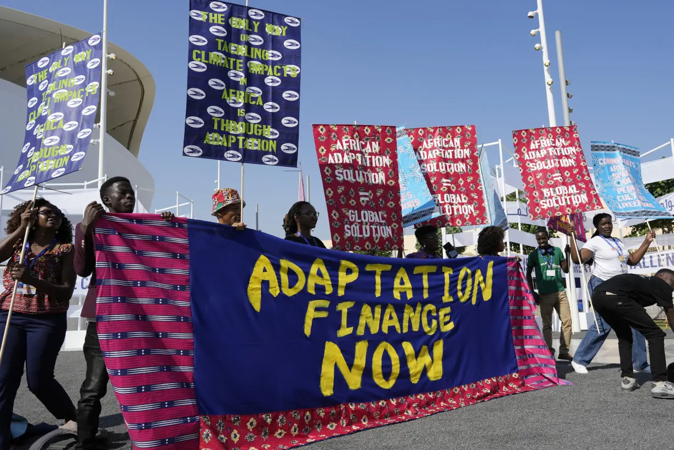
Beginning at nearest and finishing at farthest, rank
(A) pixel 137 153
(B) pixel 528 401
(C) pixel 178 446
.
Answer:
1. (C) pixel 178 446
2. (B) pixel 528 401
3. (A) pixel 137 153

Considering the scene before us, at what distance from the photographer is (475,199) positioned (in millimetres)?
8227

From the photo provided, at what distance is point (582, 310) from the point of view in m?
15.1

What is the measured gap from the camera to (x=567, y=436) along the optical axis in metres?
3.94

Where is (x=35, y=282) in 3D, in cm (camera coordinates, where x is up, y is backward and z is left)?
(-36, -360, 185)

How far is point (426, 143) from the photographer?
831 centimetres

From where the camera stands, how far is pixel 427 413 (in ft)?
15.8

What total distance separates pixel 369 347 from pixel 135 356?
1943 millimetres

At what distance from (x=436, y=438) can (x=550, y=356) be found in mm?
2674

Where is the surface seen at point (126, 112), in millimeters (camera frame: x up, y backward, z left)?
(8477, -44094, 15819)

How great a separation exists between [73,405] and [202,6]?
359 cm

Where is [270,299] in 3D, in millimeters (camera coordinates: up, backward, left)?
(-516, -4074, 459)

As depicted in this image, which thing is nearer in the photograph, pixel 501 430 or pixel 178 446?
pixel 178 446

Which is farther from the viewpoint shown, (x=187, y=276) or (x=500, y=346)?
(x=500, y=346)

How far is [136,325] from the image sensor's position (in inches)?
135

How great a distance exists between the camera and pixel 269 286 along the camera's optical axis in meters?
4.08

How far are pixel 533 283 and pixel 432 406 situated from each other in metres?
6.33

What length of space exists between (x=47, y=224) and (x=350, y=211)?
375 centimetres

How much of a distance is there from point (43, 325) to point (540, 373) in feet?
15.7

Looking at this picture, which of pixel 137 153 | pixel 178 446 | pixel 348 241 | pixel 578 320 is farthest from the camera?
pixel 137 153

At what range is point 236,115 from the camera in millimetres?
5395

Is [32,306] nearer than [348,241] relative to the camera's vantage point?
Yes

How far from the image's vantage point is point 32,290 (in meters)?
3.71
